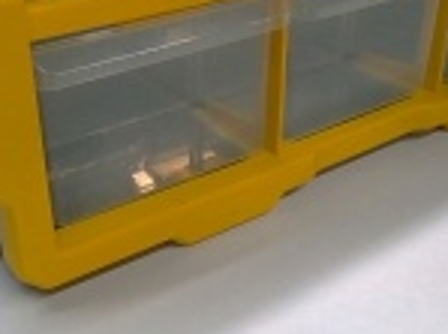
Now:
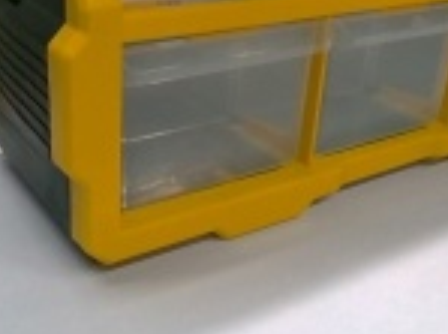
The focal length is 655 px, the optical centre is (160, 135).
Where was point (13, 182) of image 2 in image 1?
out of view
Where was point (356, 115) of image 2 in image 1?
[329, 92]
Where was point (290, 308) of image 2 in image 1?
[255, 327]
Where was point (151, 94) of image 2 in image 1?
[81, 94]
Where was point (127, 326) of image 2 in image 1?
out of view
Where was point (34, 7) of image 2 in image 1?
out of view
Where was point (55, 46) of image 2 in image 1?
out of view
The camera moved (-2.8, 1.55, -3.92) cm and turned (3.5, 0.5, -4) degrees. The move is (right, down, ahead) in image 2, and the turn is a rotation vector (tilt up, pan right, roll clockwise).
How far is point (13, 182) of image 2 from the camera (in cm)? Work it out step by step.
Same point in image 1: out of view, so can't triangulate
Depth by eye: about 37.7 cm
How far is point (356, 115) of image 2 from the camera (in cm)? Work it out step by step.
Same point in image 1: (329, 92)
Lens distortion: small
Without the rotation = (329, 92) rotated by (-3.5, -0.5, 4) degrees = (324, 144)
Disparity in x = 324 - 356 = -32 px
Pixels from centre = 324 - 160 = 164 px
Depth = (focal length * move right - pixels from centre * move ahead) / disparity = (655 * (-2.8) - 164 * (-3.92)) / (-32) = (-1834 - (-642.88)) / (-32) = -1191.12 / (-32) = 37.2 cm
